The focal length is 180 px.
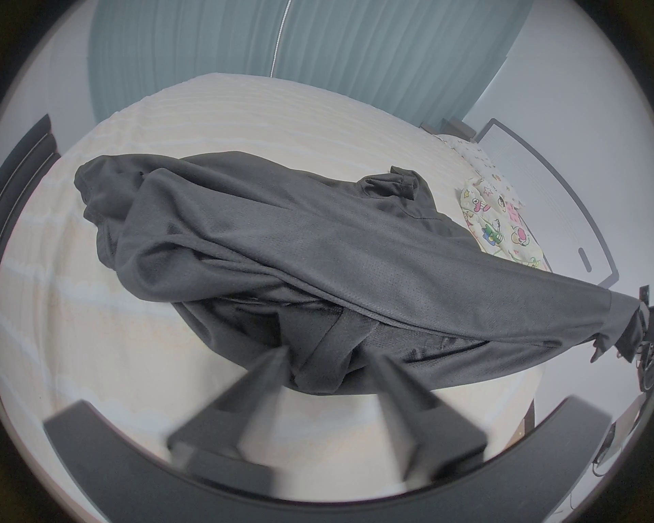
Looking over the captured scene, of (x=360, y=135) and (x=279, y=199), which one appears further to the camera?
(x=360, y=135)

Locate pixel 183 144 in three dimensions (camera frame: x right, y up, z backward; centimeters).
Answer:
(-19.5, 16.2, -17.5)

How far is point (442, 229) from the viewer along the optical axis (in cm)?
24.2

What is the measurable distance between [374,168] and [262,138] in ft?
0.625

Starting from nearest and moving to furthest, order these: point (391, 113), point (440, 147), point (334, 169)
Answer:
point (334, 169), point (440, 147), point (391, 113)

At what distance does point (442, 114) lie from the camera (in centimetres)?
117.2

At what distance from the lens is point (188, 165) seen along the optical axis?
15.9cm

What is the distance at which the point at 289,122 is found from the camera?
295 millimetres

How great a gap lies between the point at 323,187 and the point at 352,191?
3.6 centimetres

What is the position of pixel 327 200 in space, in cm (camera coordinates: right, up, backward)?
(0.2, 6.7, -18.9)

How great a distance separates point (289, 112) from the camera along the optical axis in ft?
1.085

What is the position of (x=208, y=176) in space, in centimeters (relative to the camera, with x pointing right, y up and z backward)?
(-13.0, 9.5, -16.5)

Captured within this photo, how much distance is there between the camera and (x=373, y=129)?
1.496ft

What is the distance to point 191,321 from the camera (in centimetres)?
11.1

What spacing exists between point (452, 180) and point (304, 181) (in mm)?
539

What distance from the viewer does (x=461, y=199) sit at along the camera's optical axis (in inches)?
14.44

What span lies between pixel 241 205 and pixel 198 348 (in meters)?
0.123

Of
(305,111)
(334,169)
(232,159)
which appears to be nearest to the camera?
(232,159)

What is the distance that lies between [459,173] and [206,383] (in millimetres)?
935

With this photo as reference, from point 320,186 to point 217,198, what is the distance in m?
0.117

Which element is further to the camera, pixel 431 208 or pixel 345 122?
pixel 345 122

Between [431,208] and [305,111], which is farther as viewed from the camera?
[305,111]

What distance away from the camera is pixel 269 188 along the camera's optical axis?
0.172 m
